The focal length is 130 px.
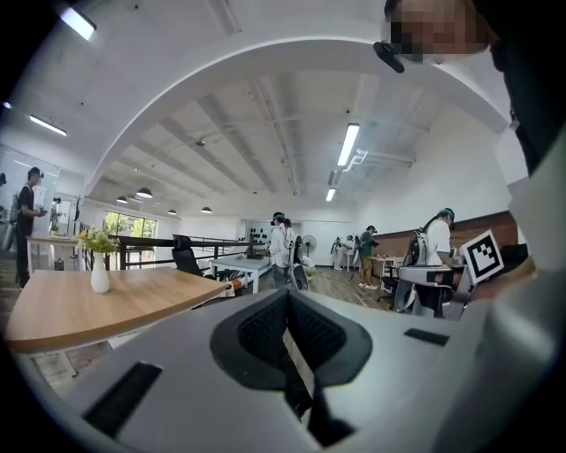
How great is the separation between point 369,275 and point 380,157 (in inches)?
112.67

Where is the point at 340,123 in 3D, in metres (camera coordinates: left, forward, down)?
(-1.133, 2.253, -2.128)

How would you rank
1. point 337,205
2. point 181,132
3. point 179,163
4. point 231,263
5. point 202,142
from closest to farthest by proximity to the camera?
point 231,263 < point 202,142 < point 181,132 < point 179,163 < point 337,205

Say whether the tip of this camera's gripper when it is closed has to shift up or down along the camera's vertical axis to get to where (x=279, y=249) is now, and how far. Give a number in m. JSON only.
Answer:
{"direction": "down", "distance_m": 0.291}

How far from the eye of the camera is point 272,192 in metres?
6.592

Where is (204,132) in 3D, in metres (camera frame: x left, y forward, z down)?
(2.108, 2.780, -2.473)

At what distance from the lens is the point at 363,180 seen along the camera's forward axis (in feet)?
13.529

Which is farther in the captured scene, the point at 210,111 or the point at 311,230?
the point at 311,230

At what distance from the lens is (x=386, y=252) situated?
3405mm

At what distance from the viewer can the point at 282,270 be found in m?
1.920

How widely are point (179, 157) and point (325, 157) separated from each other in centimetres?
494.2

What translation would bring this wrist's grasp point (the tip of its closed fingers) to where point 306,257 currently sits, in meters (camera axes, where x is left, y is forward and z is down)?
(-0.630, 3.804, 0.893)

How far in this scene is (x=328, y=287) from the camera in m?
3.085

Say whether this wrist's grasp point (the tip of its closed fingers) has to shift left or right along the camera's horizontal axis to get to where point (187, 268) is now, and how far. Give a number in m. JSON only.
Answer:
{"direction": "left", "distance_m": 1.114}

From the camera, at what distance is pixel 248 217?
6.566 meters

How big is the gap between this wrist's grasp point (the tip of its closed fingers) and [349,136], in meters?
2.622

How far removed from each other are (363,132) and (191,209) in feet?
27.154

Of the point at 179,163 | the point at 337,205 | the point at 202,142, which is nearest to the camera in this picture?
the point at 202,142

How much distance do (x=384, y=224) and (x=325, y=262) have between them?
10.078 feet

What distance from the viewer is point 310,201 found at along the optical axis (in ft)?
20.997

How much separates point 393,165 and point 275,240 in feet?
9.868

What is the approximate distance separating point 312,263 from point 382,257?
1907 millimetres

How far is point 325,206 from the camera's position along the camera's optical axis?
621.7 cm

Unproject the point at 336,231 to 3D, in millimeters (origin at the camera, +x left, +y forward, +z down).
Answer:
(-2364, 5933, 234)

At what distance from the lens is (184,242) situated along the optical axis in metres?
1.310

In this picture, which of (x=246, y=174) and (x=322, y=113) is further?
(x=246, y=174)
